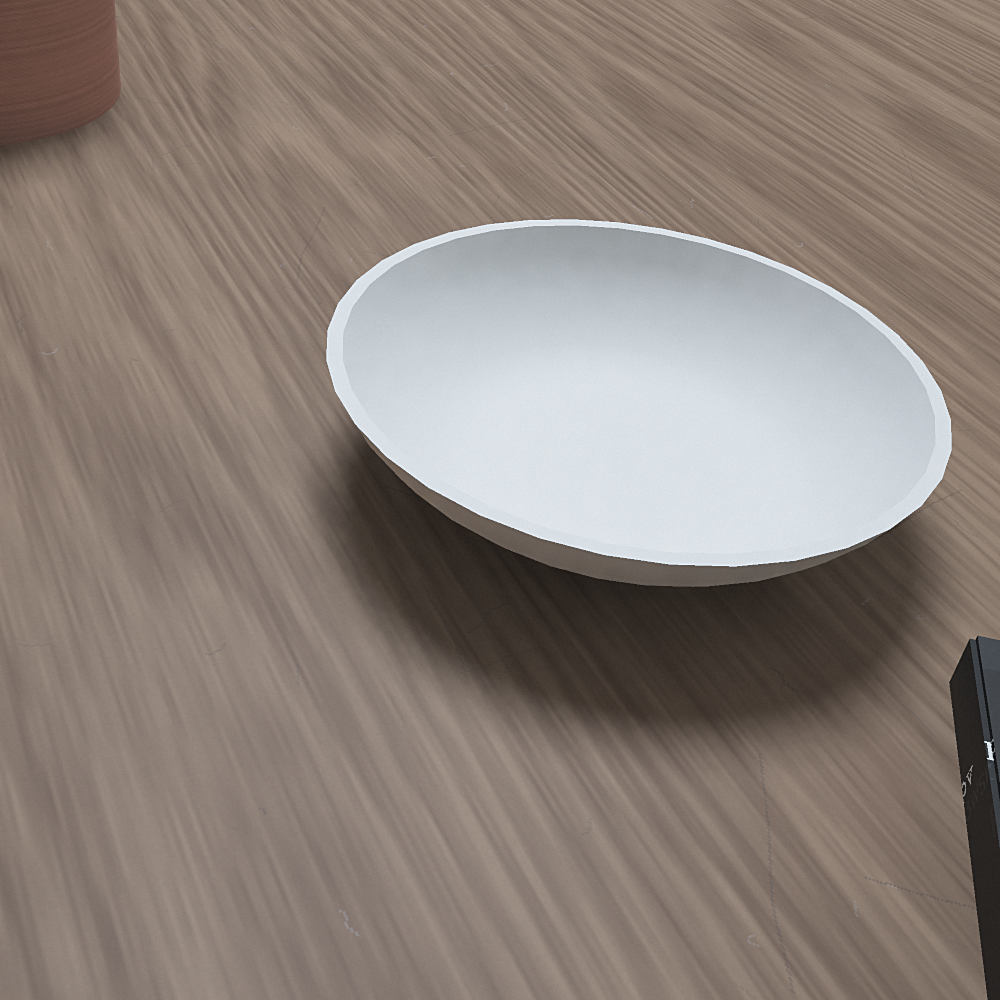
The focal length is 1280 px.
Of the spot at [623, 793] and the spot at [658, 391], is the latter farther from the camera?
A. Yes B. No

A

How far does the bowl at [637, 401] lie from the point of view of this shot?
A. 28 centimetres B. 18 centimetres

A

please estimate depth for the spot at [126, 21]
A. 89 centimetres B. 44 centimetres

B

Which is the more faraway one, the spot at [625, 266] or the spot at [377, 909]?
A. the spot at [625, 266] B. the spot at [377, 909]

A

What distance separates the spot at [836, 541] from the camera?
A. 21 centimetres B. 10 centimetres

A

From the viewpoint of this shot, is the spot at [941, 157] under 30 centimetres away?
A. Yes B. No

B

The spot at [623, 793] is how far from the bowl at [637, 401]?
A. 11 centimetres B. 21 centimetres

A

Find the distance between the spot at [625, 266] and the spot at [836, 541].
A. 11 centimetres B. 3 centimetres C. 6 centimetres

A

